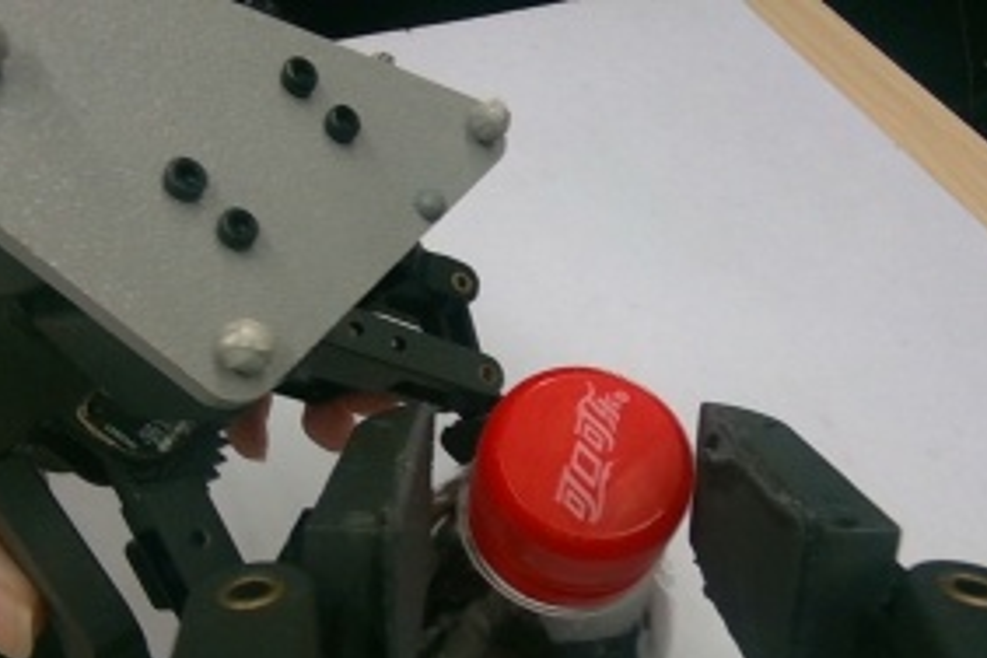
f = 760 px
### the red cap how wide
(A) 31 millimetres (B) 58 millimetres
A

